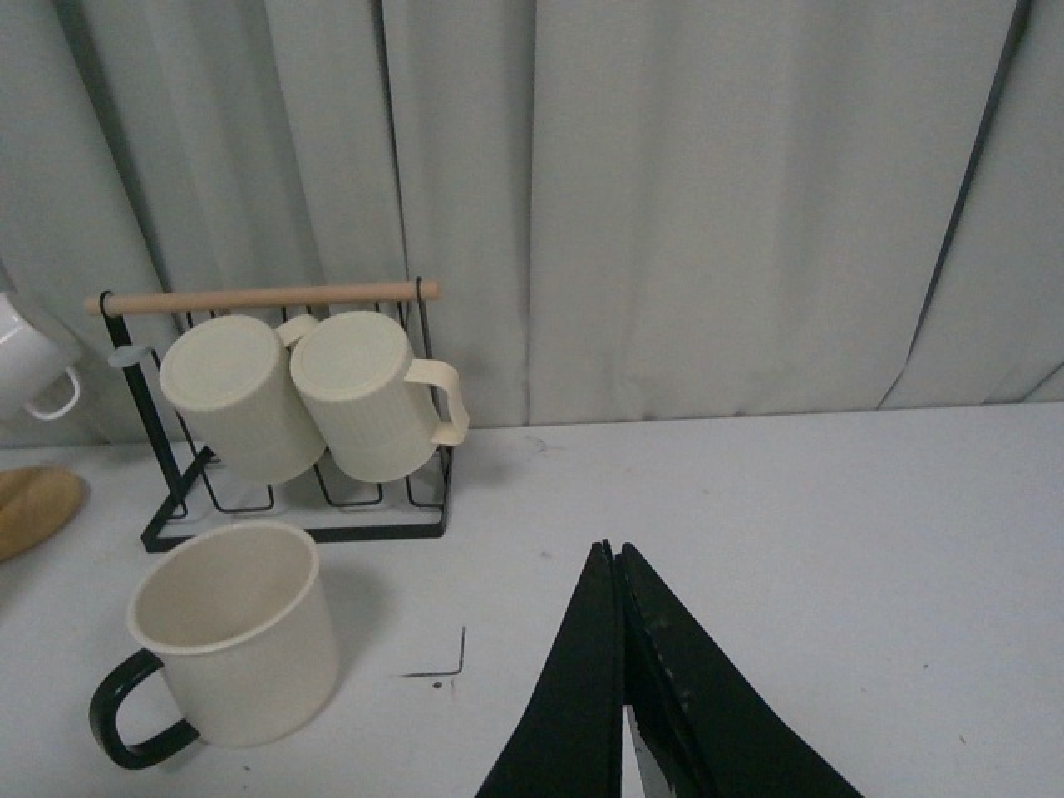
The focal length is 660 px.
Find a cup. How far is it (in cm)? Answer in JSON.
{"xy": [235, 640], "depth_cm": 30.8}
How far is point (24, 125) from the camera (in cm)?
44.8
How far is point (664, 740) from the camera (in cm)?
7.1
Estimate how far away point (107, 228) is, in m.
0.488
